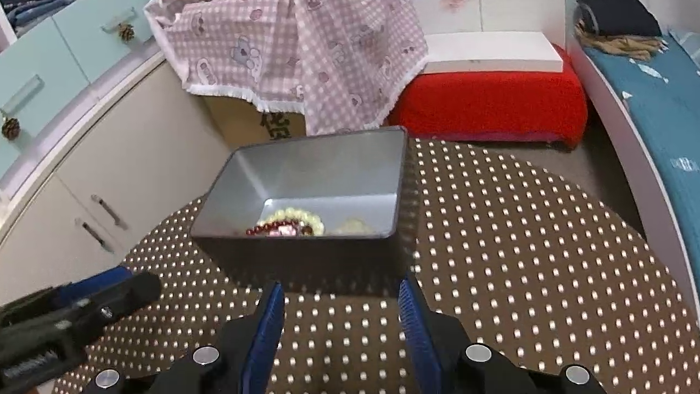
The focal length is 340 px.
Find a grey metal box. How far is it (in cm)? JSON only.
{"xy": [311, 250], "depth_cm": 19.3}
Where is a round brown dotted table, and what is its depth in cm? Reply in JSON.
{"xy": [537, 283], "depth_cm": 19.1}
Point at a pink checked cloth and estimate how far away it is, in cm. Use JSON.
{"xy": [299, 26], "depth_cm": 65.2}
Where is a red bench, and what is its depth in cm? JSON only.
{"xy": [493, 101], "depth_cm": 108.4}
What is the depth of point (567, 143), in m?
1.108
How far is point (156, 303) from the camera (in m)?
0.274
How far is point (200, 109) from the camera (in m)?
0.967
